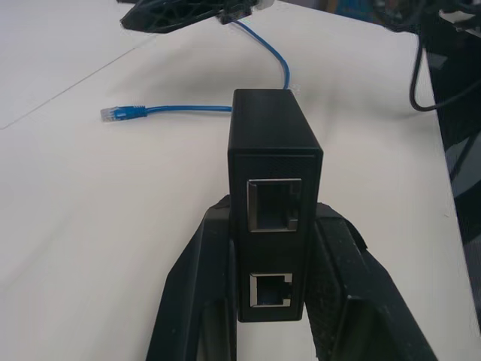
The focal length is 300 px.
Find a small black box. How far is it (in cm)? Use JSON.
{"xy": [274, 150], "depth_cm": 6.5}
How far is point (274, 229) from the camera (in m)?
0.070
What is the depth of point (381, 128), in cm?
29.2
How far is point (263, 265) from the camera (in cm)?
7.4
